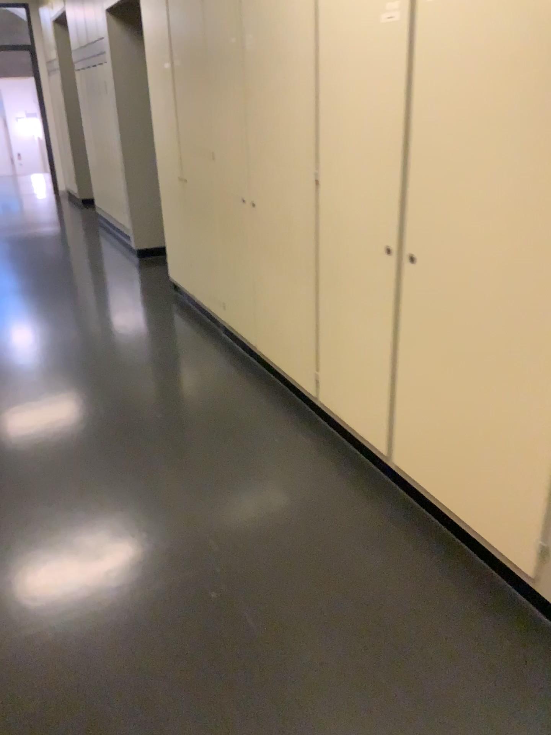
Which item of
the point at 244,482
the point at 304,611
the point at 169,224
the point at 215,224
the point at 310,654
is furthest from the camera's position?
the point at 169,224

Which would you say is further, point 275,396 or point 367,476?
point 275,396

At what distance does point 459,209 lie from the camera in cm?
176

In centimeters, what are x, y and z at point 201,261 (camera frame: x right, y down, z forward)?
(-49, -65, 411)

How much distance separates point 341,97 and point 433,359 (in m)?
0.99

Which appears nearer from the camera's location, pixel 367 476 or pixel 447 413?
pixel 447 413

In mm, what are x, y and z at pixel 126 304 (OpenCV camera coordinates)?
(-1113, -414, 4625)

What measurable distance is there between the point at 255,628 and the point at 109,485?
984 millimetres

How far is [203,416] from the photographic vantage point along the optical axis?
3041 millimetres

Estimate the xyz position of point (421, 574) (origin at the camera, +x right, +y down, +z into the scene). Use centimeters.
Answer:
(48, 70, 201)

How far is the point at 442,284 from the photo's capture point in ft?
6.22

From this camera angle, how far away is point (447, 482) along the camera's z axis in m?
2.07

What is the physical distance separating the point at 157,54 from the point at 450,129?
302cm

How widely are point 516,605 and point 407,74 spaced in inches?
64.4

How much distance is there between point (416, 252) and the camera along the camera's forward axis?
198 cm

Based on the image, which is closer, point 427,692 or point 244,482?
point 427,692

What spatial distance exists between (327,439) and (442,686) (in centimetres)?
131

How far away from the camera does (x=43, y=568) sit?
2.09 m

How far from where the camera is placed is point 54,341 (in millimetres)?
3992

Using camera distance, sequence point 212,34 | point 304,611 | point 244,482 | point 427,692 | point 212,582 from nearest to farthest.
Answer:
1. point 427,692
2. point 304,611
3. point 212,582
4. point 244,482
5. point 212,34

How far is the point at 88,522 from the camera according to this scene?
7.57 feet

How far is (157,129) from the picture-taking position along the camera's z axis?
14.4ft

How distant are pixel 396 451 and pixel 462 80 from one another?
1.28 metres
